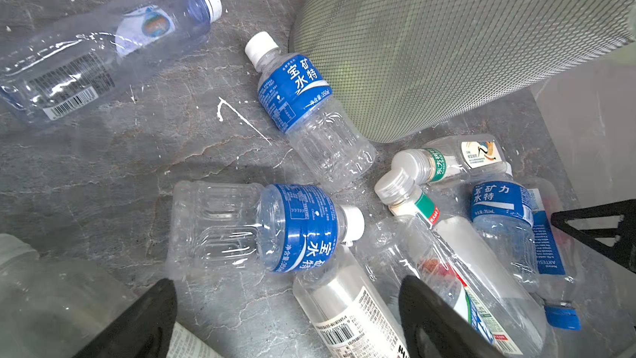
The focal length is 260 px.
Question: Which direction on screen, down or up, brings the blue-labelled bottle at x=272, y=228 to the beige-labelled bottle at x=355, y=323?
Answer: down

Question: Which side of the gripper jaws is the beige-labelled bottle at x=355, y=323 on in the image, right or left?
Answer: right

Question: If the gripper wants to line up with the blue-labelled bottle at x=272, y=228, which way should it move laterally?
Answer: left

